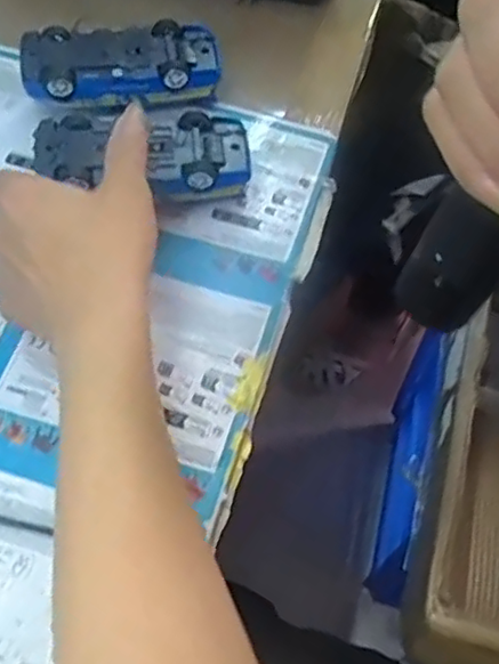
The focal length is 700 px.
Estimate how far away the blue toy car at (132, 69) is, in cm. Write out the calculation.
Edges: (20, 72), (220, 59)
Real size ≈ 13.7 cm
Size in pixels = sqrt((220 - 20)^2 + (72 - 59)^2) = 200 px
Depth = focal length * real size / size in pixels = 700 * 13.7 / 200 = 48.0 cm
